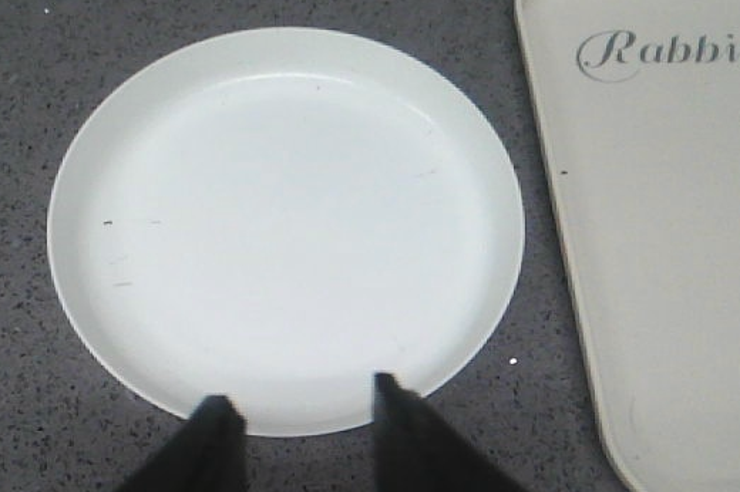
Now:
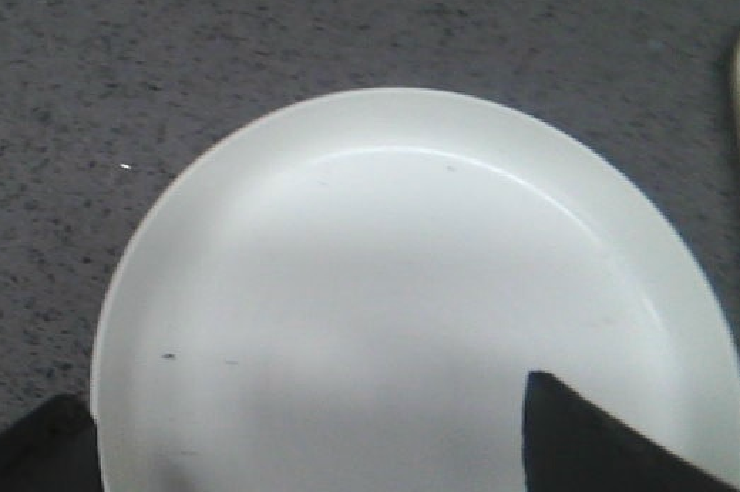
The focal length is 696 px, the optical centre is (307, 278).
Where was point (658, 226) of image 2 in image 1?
[461, 101]
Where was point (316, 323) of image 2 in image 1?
[221, 195]
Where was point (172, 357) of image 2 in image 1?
[109, 223]
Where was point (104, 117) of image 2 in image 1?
[58, 75]
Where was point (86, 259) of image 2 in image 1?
[43, 166]
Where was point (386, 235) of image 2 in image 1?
[272, 134]
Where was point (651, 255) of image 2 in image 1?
[460, 123]
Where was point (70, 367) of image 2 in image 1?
[31, 239]
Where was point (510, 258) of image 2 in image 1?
[364, 142]
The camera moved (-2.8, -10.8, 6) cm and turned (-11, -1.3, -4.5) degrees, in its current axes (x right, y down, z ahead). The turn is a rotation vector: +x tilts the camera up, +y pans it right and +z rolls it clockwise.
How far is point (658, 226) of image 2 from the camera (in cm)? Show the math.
Same point in image 1: (461, 101)
Lens distortion: small
Without the rotation = (461, 101) rotated by (11, 1.3, 4.5) degrees = (509, -37)
Shift in y = -37 - 226 = -263 px
Pixels from centre = -37 - 278 = -315 px
Depth = (focal length × move down - pixels from centre × move ahead) / shift = (696 × (-10.8) - (-315) × 6) / (-263) = (-7516.8 - (-1890)) / (-263) = -5626.8 / (-263) = 21.4 cm
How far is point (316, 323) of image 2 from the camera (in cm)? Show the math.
Same point in image 1: (221, 195)
Lens distortion: small
Without the rotation = (221, 195) rotated by (11, 1.3, 4.5) degrees = (246, 49)
Shift in y = 49 - 323 = -274 px
Pixels from centre = 49 - 278 = -229 px
Depth = (focal length × move down - pixels from centre × move ahead) / shift = (696 × (-10.8) - (-229) × 6) / (-274) = (-7516.8 - (-1374)) / (-274) = -6142.8 / (-274) = 22.4 cm
